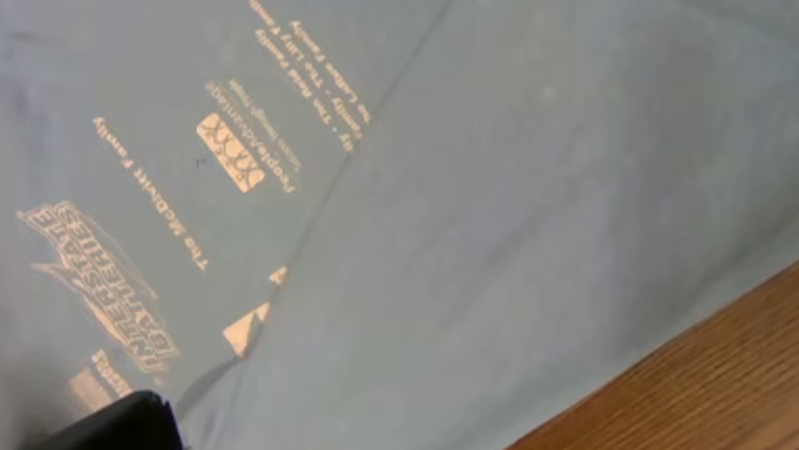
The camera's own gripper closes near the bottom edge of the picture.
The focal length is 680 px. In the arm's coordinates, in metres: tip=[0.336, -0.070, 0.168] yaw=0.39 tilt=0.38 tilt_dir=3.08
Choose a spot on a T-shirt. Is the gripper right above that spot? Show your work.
T-shirt: pixel (387, 93)
Spot straight below the gripper: (652, 158)
Offset right in the image ≈ -0.112 m
Offset up in the image ≈ 0.019 m
Image right, in the arm's axes = (cos(yaw), sin(yaw)) = (cos(0.39), sin(0.39)) = (0.925, 0.380)
Image up, in the arm's axes = (-sin(yaw), cos(yaw)) = (-0.380, 0.925)
Move = offset right × image right + offset up × image up = -0.112 × (0.925, 0.380) + 0.019 × (-0.380, 0.925) = (-0.111, -0.025) m
Goal = tip + move = (0.336, -0.070) + (-0.111, -0.025) = (0.225, -0.095) m
Length of the move = √((-0.111)² + (-0.025)²) = 0.114 m
Lined up (within 0.02 m)? 0.114 ≥ 0.02, so no
